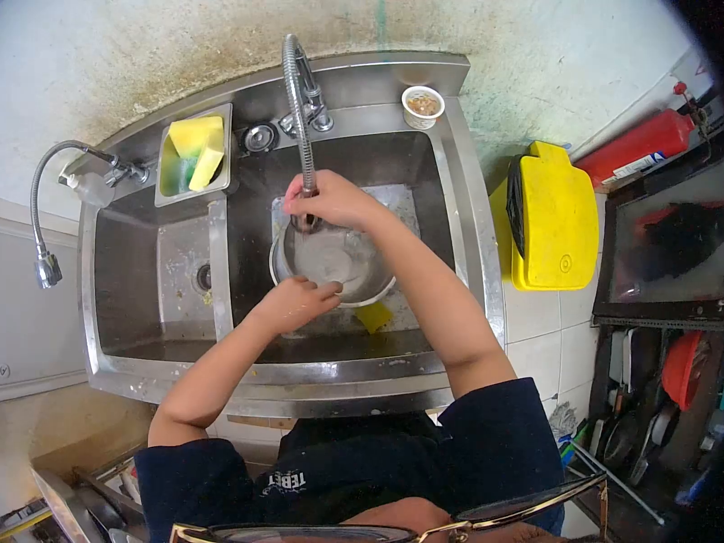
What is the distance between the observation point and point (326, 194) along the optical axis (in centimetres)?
31.6

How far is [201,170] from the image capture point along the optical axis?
0.359m

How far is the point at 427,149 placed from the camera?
1.744 ft

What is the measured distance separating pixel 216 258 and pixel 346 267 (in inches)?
9.79

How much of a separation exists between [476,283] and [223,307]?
1.486 ft

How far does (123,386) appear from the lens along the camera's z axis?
436 mm

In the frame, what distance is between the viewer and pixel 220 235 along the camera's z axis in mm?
476

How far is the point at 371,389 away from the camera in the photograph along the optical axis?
0.437m

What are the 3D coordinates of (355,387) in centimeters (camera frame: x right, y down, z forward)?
(-0.8, 19.4, 44.1)

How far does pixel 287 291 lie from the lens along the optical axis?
0.384 meters

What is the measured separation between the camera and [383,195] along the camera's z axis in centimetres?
76.8

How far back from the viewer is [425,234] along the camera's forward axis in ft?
2.413

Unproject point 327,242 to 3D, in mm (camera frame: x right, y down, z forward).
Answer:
(-67, -58, 549)

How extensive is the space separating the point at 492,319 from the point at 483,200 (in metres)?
0.203

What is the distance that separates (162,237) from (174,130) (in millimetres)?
529

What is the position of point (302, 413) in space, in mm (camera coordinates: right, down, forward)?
(-98, 248, 434)
